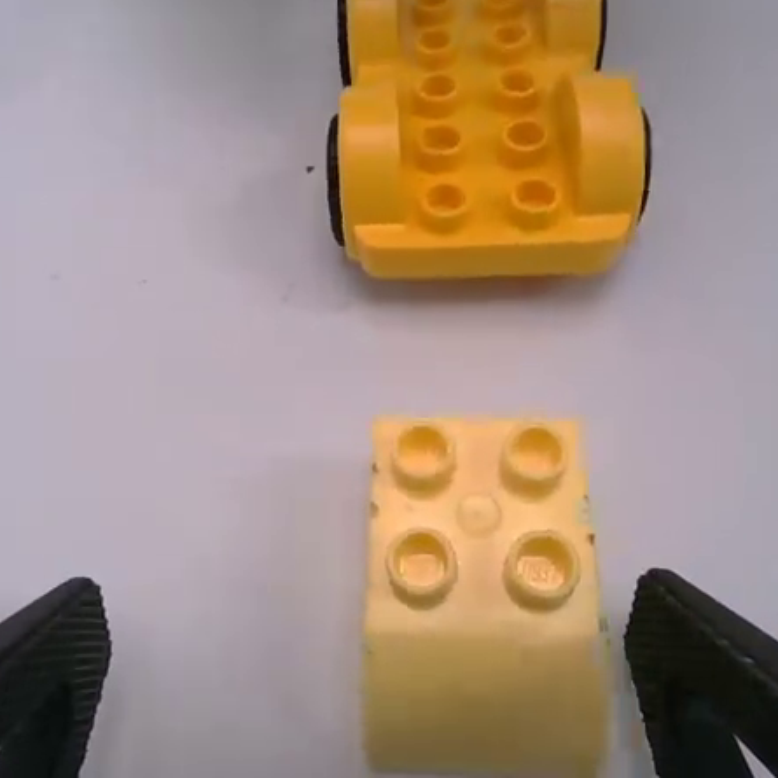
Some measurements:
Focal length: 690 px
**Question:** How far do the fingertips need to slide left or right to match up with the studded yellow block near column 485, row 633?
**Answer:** 1.5 cm right

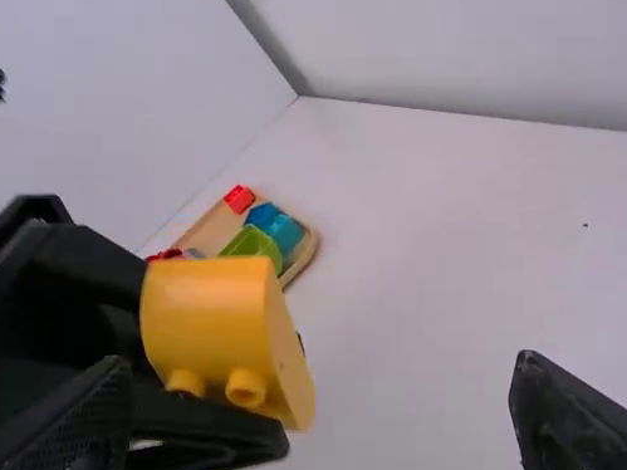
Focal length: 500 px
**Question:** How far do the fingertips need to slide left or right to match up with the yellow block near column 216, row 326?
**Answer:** 2.4 cm left

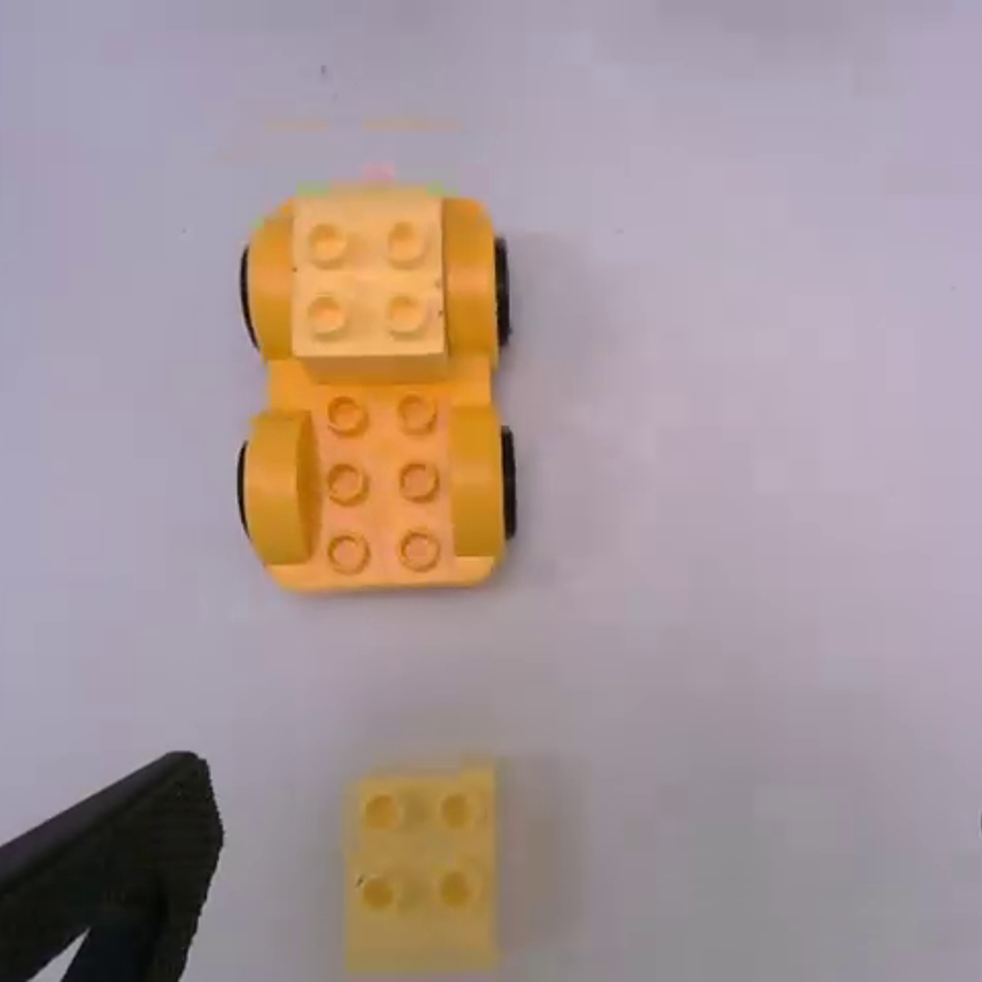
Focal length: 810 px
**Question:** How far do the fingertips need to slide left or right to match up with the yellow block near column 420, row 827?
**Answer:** 3.9 cm left

